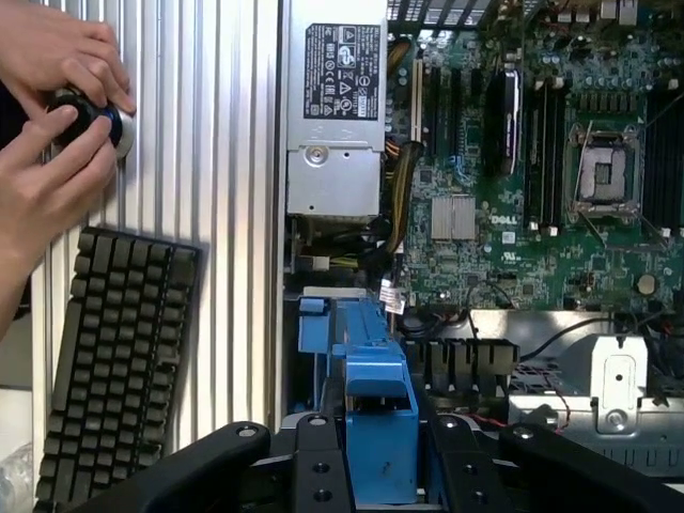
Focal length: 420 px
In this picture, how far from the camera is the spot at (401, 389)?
Its depth is about 12.0 centimetres.
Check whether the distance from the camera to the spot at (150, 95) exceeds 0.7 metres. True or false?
False
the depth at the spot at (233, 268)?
About 46.1 centimetres from the camera.
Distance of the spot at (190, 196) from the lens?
The camera is 45.7 centimetres from the spot at (190, 196).
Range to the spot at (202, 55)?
Looks like 45.0 centimetres.
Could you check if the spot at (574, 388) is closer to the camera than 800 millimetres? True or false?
True
